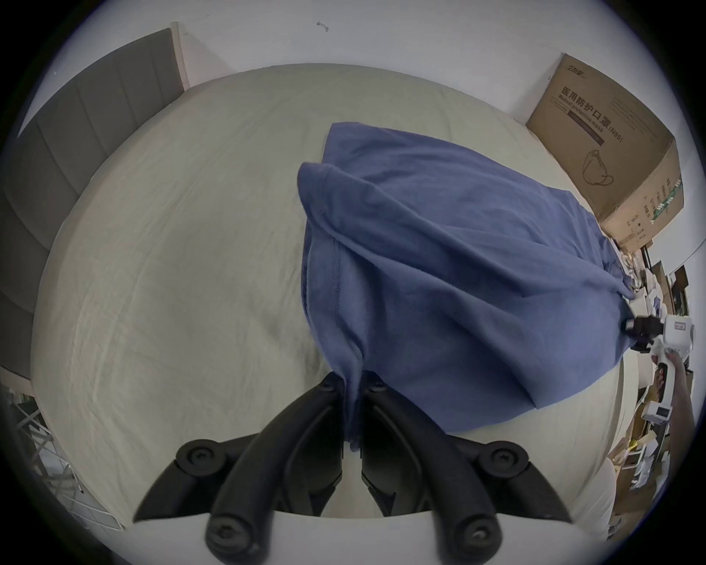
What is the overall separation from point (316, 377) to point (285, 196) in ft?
0.475

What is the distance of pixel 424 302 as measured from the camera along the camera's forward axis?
0.454ft

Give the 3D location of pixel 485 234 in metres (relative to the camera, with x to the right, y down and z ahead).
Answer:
(0.124, -0.047, 0.169)

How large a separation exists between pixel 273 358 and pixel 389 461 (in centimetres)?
8.6

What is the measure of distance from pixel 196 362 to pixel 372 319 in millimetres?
121

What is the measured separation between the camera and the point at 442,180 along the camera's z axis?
19.6cm

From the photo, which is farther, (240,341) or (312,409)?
(240,341)

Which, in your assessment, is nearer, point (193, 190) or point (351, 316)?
point (351, 316)

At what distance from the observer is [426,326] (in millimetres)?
135

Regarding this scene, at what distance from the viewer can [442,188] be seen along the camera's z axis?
0.625 ft

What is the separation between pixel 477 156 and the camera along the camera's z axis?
23.0 cm

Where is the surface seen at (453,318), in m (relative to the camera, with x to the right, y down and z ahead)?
(0.071, 0.025, 0.137)

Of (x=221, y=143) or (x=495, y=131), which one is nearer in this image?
(x=221, y=143)

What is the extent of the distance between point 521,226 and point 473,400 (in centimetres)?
19.6

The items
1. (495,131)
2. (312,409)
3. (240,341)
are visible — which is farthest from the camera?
(495,131)

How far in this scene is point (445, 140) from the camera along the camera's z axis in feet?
0.802

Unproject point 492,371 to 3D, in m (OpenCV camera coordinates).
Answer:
(0.108, 0.068, 0.129)

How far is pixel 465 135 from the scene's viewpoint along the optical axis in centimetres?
27.2

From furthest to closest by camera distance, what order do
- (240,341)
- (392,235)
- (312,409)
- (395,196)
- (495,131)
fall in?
(495,131)
(395,196)
(392,235)
(240,341)
(312,409)

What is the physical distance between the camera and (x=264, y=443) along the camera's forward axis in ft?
0.158

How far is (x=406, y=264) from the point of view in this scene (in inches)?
5.96

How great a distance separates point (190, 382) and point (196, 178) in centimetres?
20.4
